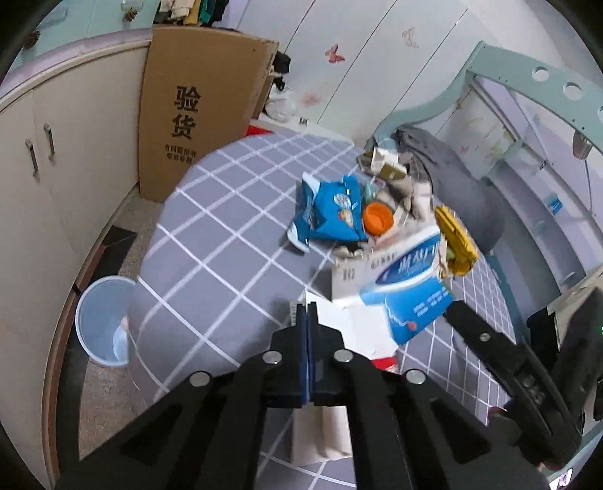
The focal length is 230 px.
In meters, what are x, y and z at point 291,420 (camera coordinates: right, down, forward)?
(-0.007, 0.100, 0.112)

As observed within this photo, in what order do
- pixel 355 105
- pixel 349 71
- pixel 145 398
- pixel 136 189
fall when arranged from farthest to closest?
pixel 355 105 → pixel 349 71 → pixel 136 189 → pixel 145 398

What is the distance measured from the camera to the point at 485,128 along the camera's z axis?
47.84 inches

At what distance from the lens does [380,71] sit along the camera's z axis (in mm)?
1057

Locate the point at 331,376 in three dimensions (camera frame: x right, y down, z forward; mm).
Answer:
(10, 42, 71)

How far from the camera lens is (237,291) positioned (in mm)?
155

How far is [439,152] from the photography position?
3.923ft

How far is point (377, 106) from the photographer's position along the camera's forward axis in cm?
125.0

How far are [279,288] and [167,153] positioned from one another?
0.949 metres

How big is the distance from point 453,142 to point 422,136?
1.446 ft

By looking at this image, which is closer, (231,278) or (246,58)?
(231,278)

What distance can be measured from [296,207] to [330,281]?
87mm

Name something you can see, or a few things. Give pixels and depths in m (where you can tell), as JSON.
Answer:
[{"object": "blue snack bag", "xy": [332, 211], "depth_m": 0.206}, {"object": "orange cap", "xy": [378, 218]}, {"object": "round table", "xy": [211, 264], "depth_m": 0.159}, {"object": "white-and-red box", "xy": [351, 332], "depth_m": 0.142}, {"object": "blue bin", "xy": [104, 324]}, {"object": "cardboard box", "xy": [200, 102], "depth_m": 0.646}]

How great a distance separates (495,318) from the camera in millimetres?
301

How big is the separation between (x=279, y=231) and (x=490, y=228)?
58.44 inches

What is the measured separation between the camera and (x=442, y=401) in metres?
0.051

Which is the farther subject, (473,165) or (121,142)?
(473,165)

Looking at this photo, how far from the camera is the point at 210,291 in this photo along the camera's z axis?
0.146 metres
